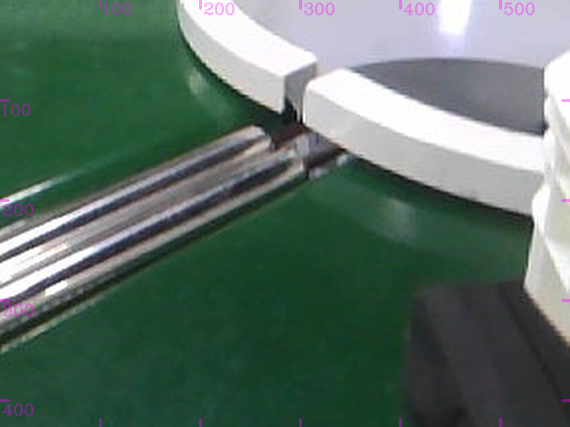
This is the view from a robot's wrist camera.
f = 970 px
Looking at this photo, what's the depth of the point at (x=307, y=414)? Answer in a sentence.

The point at (x=307, y=414) lies at roughly 49.1 cm from the camera.

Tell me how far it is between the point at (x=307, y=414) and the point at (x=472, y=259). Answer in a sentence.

The distance of the point at (x=307, y=414) from the point at (x=472, y=259) is about 15.1 cm.

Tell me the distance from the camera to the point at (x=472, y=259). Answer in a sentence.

Judging by eye, the point at (x=472, y=259) is 58.3 cm from the camera.

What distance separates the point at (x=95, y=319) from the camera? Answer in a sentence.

The point at (x=95, y=319) sits 54.0 cm from the camera.

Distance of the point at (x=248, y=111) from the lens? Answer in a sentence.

The range from the camera to the point at (x=248, y=111) is 71.7 cm.

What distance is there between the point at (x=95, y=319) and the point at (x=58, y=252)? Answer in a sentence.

A string stretched from the point at (x=95, y=319) to the point at (x=58, y=252) would measure 6.6 cm.

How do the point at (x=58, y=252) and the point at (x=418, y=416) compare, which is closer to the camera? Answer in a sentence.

For the point at (x=58, y=252) versus the point at (x=418, y=416), closer to the camera is the point at (x=418, y=416).

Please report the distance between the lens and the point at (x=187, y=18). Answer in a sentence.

The z-distance from the camera to the point at (x=187, y=18) is 77.6 cm.

